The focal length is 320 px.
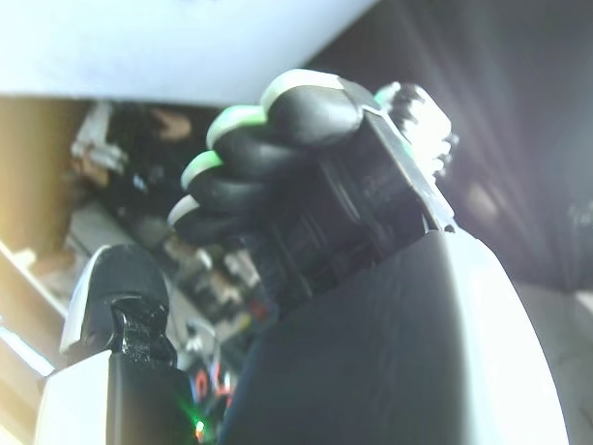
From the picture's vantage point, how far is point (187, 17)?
319 mm

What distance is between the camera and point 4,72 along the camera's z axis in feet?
0.853

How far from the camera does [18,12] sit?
0.221m

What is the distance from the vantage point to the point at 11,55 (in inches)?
9.82

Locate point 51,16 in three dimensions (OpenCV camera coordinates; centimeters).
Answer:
(-17.3, -14.6, 23.9)

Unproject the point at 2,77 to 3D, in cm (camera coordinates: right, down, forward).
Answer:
(-23.0, -11.3, 26.4)

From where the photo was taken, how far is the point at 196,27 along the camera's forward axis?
33.9 cm

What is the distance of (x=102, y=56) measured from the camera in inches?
12.02

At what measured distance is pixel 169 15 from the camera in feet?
0.998

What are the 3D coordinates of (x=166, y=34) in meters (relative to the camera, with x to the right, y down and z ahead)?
(-0.125, -0.182, 0.326)

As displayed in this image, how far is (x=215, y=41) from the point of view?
1.237 feet

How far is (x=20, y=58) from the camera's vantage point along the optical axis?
0.843ft
